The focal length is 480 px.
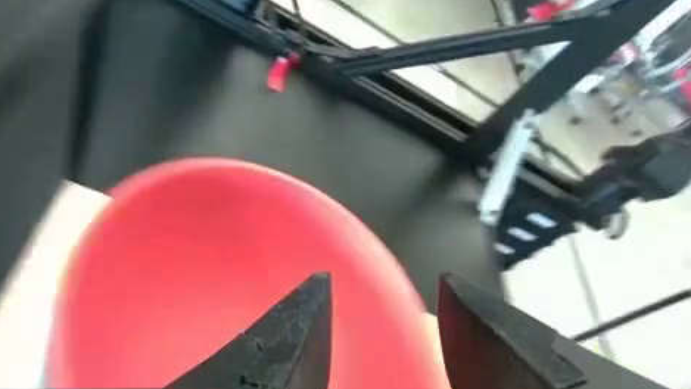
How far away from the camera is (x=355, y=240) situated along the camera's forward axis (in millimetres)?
236

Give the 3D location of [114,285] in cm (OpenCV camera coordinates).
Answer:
(-9.2, 3.6, 18.8)

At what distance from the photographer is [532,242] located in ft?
2.430

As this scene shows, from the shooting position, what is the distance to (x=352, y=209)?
0.460m

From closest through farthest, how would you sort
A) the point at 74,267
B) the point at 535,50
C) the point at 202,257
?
1. the point at 74,267
2. the point at 202,257
3. the point at 535,50

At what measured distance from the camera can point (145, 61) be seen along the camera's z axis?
1.400 feet

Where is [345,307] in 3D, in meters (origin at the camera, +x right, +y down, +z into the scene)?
(0.000, 0.057, 0.239)

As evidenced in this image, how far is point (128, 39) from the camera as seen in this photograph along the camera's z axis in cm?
43.2

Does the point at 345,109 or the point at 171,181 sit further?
the point at 345,109

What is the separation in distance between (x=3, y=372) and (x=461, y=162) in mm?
543

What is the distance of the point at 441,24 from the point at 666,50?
1431 mm

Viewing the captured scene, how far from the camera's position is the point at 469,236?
54.5 centimetres

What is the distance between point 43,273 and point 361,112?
15.85 inches

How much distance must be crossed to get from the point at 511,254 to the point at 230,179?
0.642 m

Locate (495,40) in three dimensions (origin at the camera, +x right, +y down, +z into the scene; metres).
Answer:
(0.164, -0.168, 0.527)

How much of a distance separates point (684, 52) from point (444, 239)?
129.88 inches

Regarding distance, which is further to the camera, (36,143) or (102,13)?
(102,13)

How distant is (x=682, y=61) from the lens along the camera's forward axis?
3005mm

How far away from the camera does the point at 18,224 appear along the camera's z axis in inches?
11.26

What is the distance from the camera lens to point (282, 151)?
455 millimetres

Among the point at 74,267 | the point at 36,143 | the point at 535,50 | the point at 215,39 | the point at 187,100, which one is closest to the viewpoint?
the point at 74,267

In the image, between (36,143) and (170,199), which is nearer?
(170,199)
